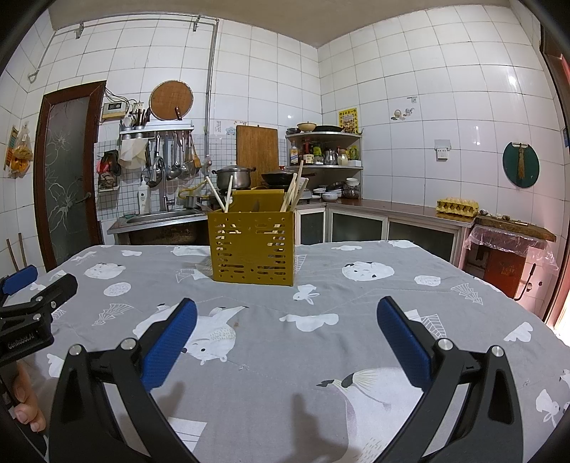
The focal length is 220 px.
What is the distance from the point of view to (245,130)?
178.2 cm

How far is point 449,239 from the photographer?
99.1cm

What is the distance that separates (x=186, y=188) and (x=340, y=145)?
5.015 feet

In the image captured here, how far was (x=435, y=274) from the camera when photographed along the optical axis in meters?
0.381

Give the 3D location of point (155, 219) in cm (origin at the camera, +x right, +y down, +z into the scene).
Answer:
(-81.8, -9.3, 120.6)

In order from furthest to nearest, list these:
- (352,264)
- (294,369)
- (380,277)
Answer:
(352,264) → (380,277) → (294,369)

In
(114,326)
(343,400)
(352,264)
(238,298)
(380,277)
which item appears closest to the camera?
(343,400)

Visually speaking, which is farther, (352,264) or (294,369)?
(352,264)

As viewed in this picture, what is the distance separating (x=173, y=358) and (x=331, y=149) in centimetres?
230.0

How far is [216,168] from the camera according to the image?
5.654 ft

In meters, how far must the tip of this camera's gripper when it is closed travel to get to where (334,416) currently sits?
0.124

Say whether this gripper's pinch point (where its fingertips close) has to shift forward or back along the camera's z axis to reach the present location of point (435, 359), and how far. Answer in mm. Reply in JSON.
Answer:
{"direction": "back", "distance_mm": 75}

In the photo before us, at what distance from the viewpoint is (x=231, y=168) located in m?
1.419

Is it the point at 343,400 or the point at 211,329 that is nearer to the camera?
the point at 343,400

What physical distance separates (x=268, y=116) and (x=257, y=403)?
2183 mm

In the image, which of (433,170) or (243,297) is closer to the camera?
(243,297)

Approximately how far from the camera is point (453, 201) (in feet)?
3.778

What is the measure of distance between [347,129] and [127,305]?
235.0cm

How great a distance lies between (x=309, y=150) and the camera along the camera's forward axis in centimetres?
204.5

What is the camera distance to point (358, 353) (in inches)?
8.26

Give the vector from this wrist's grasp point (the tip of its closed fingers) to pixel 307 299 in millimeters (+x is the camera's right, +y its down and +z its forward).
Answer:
(34, 67, 204)

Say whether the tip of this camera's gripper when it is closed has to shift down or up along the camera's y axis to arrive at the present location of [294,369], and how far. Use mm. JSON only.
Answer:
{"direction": "down", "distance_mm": 102}

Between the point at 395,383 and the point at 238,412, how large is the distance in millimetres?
149

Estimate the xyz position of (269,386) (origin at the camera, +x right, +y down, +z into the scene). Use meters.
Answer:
(-0.016, 0.144, 0.171)

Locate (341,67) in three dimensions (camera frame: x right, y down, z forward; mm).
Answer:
(629, -1865, 1887)

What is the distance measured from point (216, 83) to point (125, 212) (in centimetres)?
132.2

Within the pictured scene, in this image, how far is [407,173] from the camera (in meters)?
1.641
